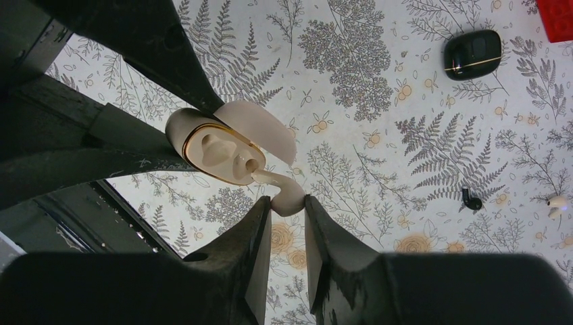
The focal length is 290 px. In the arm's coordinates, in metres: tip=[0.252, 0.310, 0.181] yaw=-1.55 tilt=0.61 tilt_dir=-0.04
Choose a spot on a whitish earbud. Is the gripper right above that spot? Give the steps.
Whitish earbud: pixel (287, 203)
Where the gripper would land: (287, 201)
Offset right in the picture ≈ 0.000 m
Offset up in the picture ≈ 0.003 m
Picture right, in the arm's axes = (cos(yaw), sin(yaw)) = (cos(-1.55), sin(-1.55)) = (0.021, -1.000)
Picture up, in the arm's axes = (-sin(yaw), cos(yaw)) = (1.000, 0.021)
Move = offset right × picture right + offset up × picture up = 0.000 × (0.021, -1.000) + 0.003 × (1.000, 0.021) = (0.003, 0.000) m
New position = tip + move = (0.252, 0.310) + (0.003, 0.000) = (0.255, 0.310) m
Distance to move = √(0.003² + 0.000²) = 0.003 m
Lined up (within 0.02 m)? 0.003 < 0.02, so yes
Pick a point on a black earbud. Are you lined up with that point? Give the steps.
Black earbud: pixel (472, 202)
Where the gripper would land: (287, 201)
Offset right in the picture ≈ 0.220 m
Offset up in the picture ≈ -0.075 m
Picture right, in the arm's axes = (cos(yaw), sin(yaw)) = (cos(-1.55), sin(-1.55)) = (0.021, -1.000)
Picture up, in the arm's axes = (-sin(yaw), cos(yaw)) = (1.000, 0.021)
Move = offset right × picture right + offset up × picture up = 0.220 × (0.021, -1.000) + (-0.075) × (1.000, 0.021) = (-0.070, -0.222) m
New position = tip + move = (0.252, 0.310) + (-0.070, -0.222) = (0.182, 0.088) m
Distance to move = √((-0.070)² + (-0.222)²) = 0.233 m
Lined up (within 0.02 m)? 0.233 ≥ 0.02, so no
